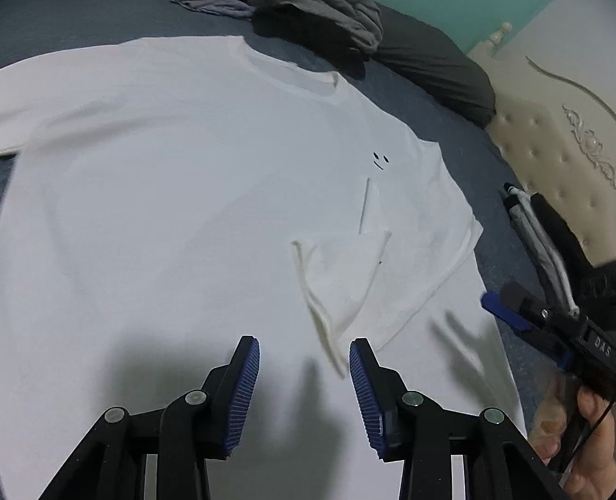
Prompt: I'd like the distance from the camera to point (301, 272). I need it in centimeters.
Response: ~19 centimeters

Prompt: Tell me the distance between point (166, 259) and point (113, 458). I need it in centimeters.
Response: ~12 centimeters

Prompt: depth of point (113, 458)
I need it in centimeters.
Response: ~4 centimeters

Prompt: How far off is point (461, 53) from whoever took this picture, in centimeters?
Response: ~77 centimeters

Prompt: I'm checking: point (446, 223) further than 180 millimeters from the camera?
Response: yep

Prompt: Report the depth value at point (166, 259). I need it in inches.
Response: ~6 inches

